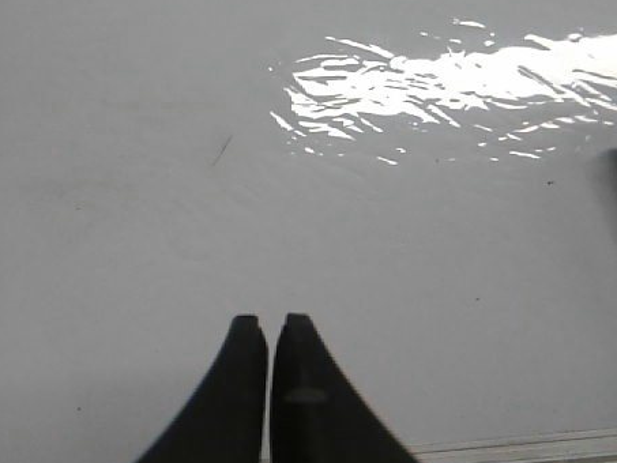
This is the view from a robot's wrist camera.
viewer distance to the spot at (510,410): 26 cm
the spot at (98,406) camera depth: 25 cm
sensor-to-spot at (433,293) distance: 27 cm
the spot at (195,97) observed depth: 29 cm
the spot at (244,297) z distance from camera: 27 cm
the spot at (542,267) depth from viewpoint: 28 cm
